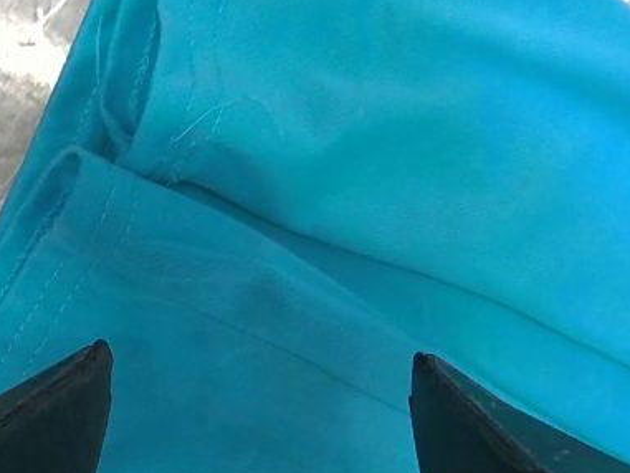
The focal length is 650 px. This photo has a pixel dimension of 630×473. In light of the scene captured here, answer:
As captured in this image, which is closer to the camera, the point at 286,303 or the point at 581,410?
the point at 286,303

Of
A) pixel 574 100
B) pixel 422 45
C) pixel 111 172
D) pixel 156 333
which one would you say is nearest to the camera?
pixel 111 172

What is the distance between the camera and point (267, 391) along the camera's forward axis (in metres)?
0.199

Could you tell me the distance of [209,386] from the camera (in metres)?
0.193

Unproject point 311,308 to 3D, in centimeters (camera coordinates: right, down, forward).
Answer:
(-0.1, 2.2, 19.6)

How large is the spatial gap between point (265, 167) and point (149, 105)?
0.039m

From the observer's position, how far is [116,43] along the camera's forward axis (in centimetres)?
16.9

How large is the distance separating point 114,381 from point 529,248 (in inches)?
5.73

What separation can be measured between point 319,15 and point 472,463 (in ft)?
0.447

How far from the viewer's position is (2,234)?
0.543 feet

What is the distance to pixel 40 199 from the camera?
0.540 ft

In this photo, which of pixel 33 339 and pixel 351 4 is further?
pixel 351 4

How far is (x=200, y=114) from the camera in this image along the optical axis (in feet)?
0.533

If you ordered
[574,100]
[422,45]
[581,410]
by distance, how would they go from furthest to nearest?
1. [581,410]
2. [574,100]
3. [422,45]

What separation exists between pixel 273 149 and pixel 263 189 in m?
0.012

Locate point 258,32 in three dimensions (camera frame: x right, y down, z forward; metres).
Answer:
(-0.016, -0.056, 0.183)

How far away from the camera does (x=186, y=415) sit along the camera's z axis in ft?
0.628

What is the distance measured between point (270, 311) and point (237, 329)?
1.1 cm

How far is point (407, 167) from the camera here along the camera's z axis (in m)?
0.207

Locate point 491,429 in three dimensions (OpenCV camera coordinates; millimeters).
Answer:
(26, 29, 96)

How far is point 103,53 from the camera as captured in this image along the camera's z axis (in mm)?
168

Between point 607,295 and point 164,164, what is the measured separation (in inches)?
6.76
